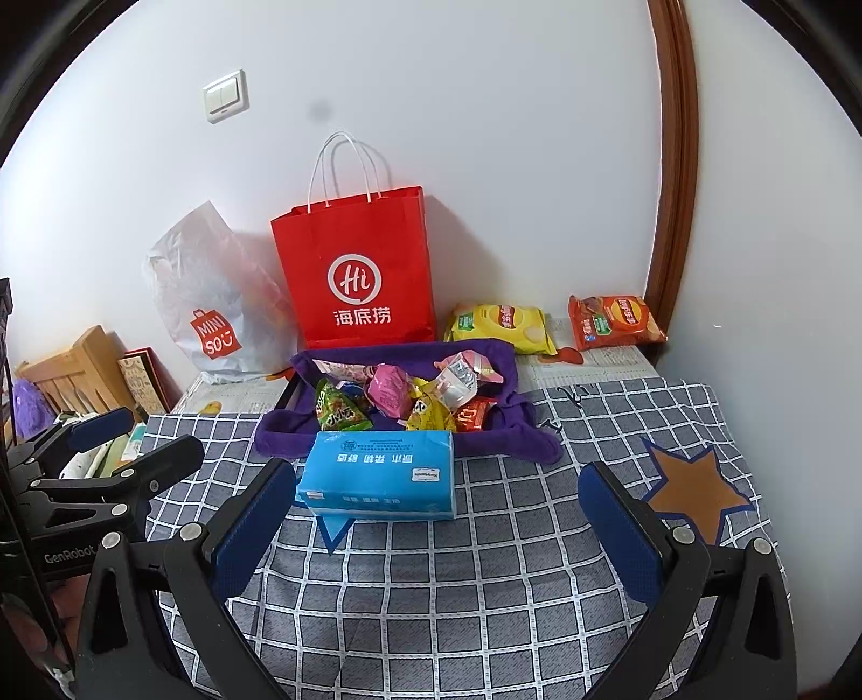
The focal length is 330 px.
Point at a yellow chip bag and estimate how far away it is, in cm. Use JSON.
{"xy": [501, 326], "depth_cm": 56.2}
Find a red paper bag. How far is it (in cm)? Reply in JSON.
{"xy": [356, 270], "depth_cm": 47.7}
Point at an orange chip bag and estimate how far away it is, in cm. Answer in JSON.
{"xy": [614, 321], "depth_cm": 55.9}
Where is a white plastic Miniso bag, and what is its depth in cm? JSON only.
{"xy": [216, 307], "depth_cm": 45.0}
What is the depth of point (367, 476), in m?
0.307
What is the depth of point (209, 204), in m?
0.398
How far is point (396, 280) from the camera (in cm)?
48.5
